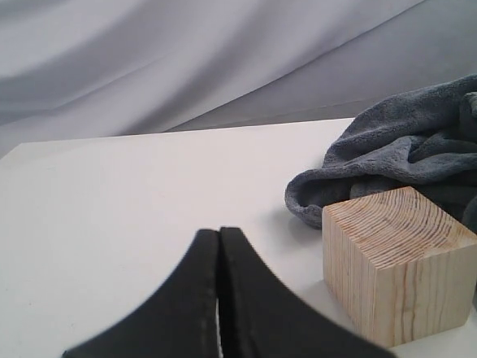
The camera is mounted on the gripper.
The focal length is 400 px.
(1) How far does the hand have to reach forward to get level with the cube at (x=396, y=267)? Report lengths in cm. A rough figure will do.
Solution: 11
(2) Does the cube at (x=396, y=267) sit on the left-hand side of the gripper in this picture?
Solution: no
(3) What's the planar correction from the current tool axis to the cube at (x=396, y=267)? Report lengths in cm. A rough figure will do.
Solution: 11 to the right and 7 down
